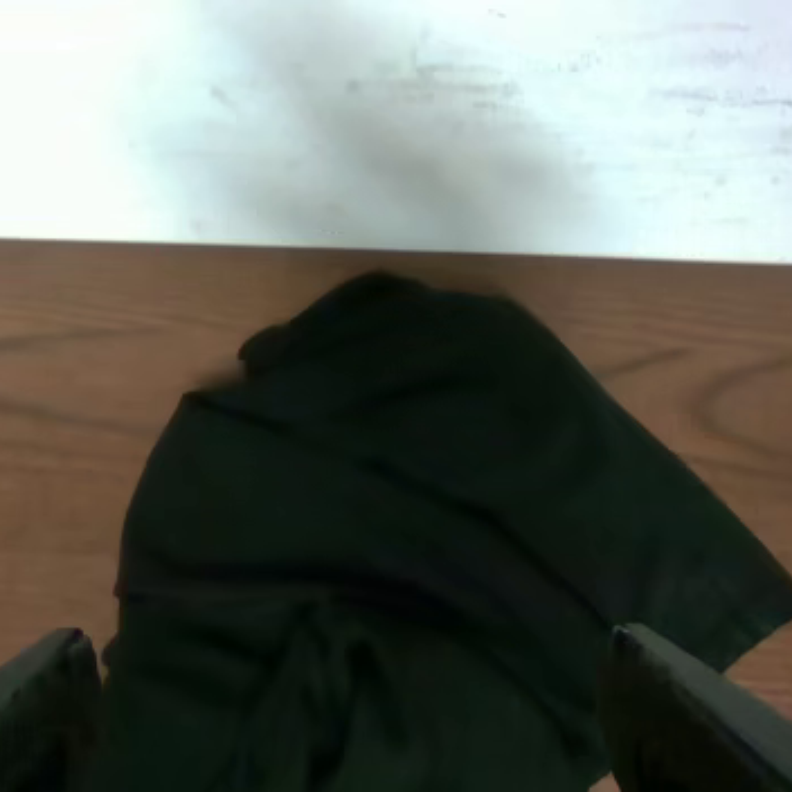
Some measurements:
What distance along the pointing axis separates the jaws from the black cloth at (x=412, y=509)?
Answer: About 26.0 cm.
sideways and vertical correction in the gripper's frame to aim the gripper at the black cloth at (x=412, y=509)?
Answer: Move 3.4 cm to the right and 15.3 cm down.
